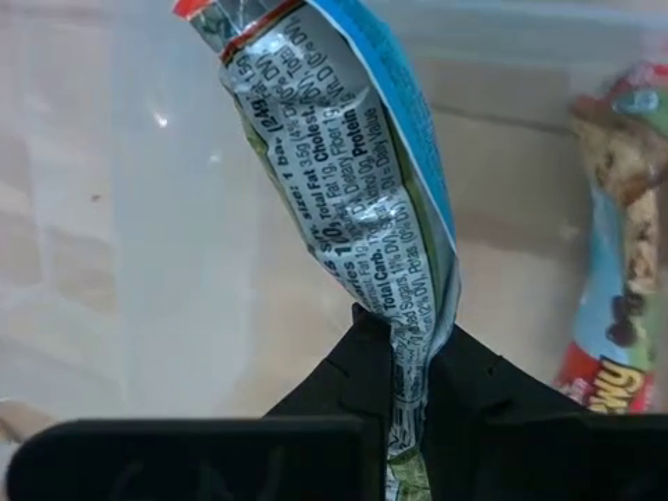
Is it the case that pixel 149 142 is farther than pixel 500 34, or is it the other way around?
pixel 149 142

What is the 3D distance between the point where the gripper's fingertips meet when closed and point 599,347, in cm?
6.7

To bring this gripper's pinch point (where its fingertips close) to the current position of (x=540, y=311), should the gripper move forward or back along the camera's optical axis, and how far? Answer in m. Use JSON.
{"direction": "forward", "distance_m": 0.056}

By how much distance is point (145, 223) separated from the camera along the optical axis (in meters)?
0.220

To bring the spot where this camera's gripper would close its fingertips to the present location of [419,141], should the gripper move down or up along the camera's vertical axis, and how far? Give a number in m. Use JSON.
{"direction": "up", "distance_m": 0.038}

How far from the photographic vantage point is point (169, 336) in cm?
23.8

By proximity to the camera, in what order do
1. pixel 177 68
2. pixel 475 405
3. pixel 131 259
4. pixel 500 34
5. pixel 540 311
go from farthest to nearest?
pixel 131 259, pixel 177 68, pixel 540 311, pixel 500 34, pixel 475 405

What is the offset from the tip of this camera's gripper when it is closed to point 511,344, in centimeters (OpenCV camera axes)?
(5.1, 1.8, 6.4)

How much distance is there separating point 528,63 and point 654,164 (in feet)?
0.165

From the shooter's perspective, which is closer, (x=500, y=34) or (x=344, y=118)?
(x=344, y=118)

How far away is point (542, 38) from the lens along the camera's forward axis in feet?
0.449

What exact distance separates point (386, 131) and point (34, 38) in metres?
0.208

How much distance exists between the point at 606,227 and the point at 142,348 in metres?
0.226

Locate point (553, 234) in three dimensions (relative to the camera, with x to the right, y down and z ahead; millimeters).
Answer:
(77, -6, 154)

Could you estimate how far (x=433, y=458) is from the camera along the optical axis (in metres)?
0.081

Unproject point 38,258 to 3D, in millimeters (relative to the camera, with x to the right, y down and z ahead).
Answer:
(-159, 4, 255)

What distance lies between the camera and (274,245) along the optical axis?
0.198 meters

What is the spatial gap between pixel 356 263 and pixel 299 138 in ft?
0.077

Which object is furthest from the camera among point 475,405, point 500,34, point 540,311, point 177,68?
point 177,68

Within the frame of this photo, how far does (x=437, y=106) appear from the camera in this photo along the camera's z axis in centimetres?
15.5

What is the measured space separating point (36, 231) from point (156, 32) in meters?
0.132

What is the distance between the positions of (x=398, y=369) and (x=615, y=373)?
0.087 meters

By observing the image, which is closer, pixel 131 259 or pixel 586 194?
pixel 586 194

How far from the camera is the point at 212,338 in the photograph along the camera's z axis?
228 millimetres

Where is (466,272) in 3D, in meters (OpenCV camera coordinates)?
(0.051, 0.008, 0.170)

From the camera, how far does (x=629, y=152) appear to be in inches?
4.67

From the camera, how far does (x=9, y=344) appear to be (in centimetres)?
29.1
